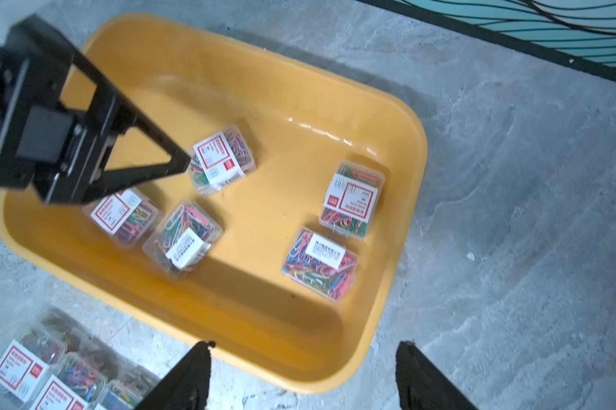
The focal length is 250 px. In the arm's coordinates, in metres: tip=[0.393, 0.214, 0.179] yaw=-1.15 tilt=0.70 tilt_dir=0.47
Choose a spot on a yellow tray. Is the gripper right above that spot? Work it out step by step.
Yellow tray: at (202, 81)
Where the gripper would land: (307, 307)
Error right in the picture ≈ -0.134 m
Error up in the picture ≈ 0.255 m
Picture right, in the arm's axes = (cos(yaw), sin(yaw)) = (cos(-1.15), sin(-1.15)) = (0.408, -0.913)
Picture up, in the arm's axes = (-sin(yaw), cos(yaw)) = (0.913, 0.408)
Move = error right × picture right + error up × picture up = -0.134 × (0.408, -0.913) + 0.255 × (0.913, 0.408) = (0.178, 0.226) m
Target = tip + move = (0.393, 0.214) + (0.178, 0.226) = (0.571, 0.440) m
Distance to move = √(0.178² + 0.226²) = 0.288 m
Lined up (within 0.02 m)? 0.288 ≥ 0.02, so no
